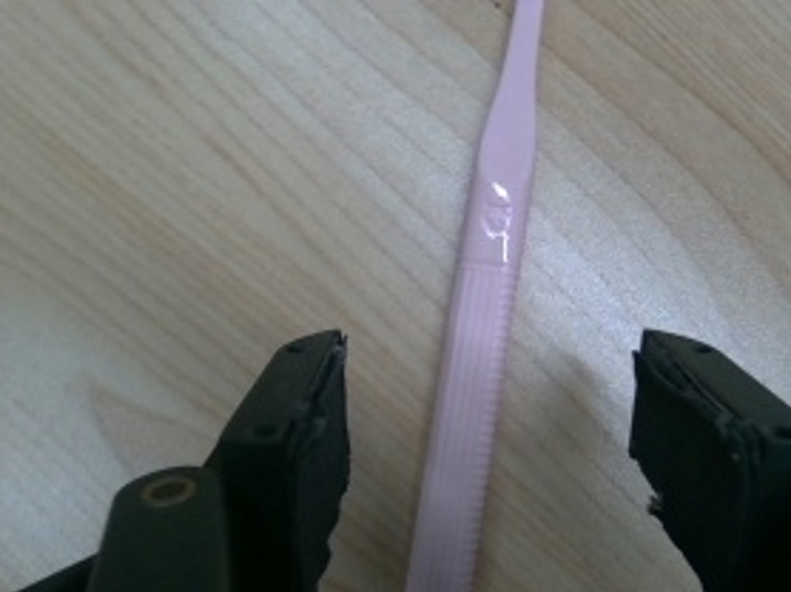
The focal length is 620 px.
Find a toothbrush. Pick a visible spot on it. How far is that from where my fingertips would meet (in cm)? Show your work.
Where the fingertips would meet: pixel (486, 377), depth ~ 11.2 cm
Toothbrush: pixel (462, 434), depth ~ 13.0 cm
Forward = object depth - fingertip depth = 13.0 - 11.2 = 1.8 cm
Right of the fingertips ~ -0.4 cm
Down from the fingertips ~ 1.3 cm
Distance = sqrt(forward**2 + right**2 + down**2) = sqrt(1.8**2 + (-0.4)**2 + 1.3**2) = 2.3 cm
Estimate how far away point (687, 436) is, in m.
0.081
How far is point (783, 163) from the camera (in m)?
0.131
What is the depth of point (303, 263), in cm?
13.3
